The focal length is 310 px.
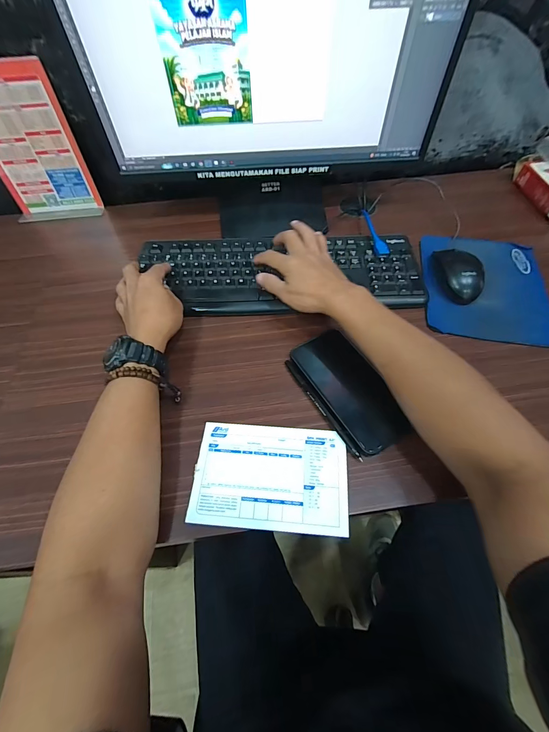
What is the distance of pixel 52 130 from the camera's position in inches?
20.25

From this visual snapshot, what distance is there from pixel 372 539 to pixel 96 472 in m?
0.897

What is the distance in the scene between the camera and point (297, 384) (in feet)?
1.294

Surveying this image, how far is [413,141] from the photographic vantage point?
49.4 cm

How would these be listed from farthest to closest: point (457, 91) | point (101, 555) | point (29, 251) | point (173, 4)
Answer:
1. point (29, 251)
2. point (457, 91)
3. point (173, 4)
4. point (101, 555)

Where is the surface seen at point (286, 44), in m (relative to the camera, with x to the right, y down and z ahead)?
(0.015, -0.410, 0.402)

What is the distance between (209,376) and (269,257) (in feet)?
0.590

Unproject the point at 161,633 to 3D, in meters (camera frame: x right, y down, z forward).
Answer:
(-0.310, 0.733, 0.860)

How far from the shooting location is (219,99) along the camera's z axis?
435mm

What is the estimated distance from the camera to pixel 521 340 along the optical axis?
1.461 feet

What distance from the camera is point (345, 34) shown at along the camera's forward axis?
39.3 cm

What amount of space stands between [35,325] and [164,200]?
34.6 cm

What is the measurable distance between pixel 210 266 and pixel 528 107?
0.689m

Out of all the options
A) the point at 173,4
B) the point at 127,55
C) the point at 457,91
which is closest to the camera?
the point at 173,4

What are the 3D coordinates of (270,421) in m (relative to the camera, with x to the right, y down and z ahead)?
(-0.005, 0.065, 0.373)

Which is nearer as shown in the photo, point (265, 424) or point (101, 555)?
point (101, 555)

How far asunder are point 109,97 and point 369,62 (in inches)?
13.90

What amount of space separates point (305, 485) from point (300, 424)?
0.225 feet

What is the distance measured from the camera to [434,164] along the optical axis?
2.165 feet

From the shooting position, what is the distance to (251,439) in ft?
1.176

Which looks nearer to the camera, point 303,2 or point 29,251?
point 303,2

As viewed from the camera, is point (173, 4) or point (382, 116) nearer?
point (173, 4)

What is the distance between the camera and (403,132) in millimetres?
482
